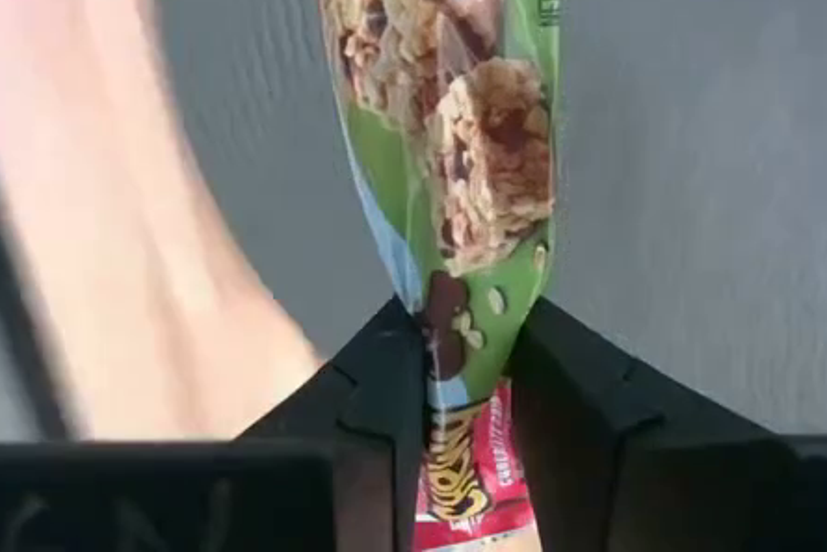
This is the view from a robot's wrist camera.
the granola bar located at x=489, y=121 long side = 0.026 m
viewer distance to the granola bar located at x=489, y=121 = 0.076 m
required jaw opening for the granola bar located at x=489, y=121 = 0.015 m
